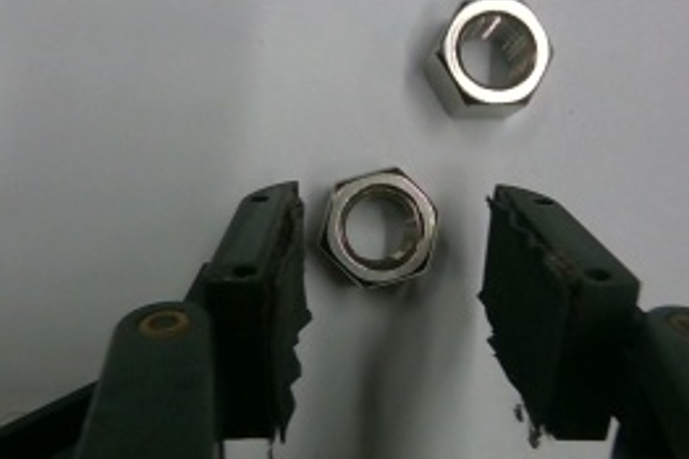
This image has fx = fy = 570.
Q: How far from the camera would you say the small silver nut at <496, 22> is, in millimetres?
A: 112 mm.
Q: Grasp planning: width of the small silver nut at <496, 22>, in millimetres?
A: 21 mm.
